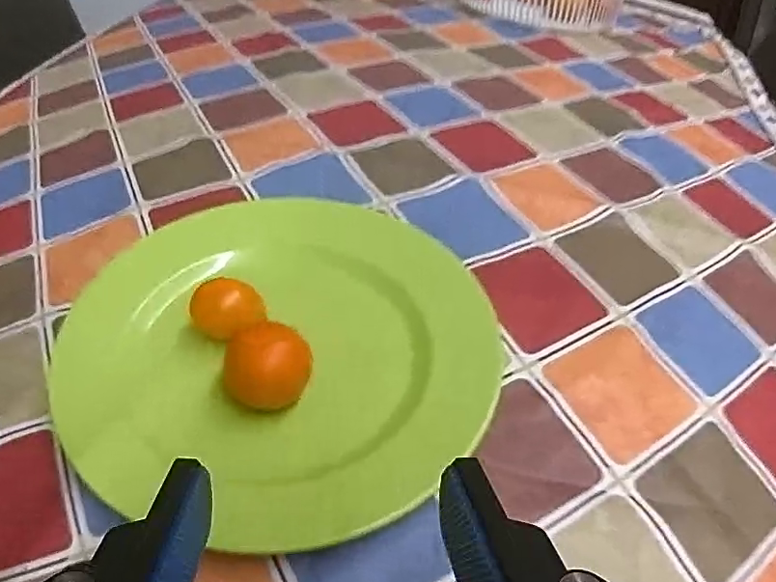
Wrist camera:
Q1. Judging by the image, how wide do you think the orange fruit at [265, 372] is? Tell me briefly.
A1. I'd estimate 3.9 cm.

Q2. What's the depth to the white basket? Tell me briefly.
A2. Maybe 66.9 cm.

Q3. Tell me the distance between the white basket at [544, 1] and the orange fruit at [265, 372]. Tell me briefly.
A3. Looks like 67.6 cm.

